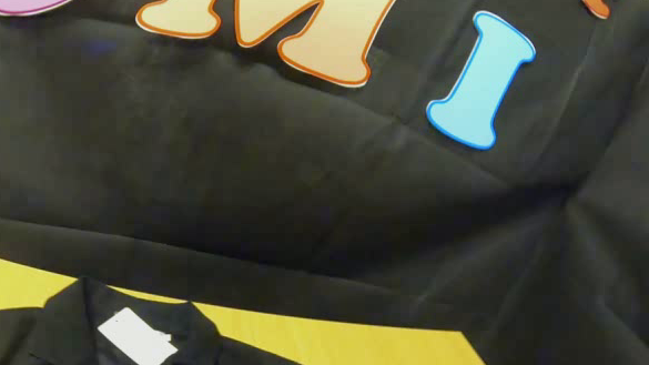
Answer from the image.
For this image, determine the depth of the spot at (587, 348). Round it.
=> 48 cm
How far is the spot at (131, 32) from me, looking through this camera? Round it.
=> 38 cm
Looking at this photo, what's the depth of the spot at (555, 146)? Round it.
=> 60 cm
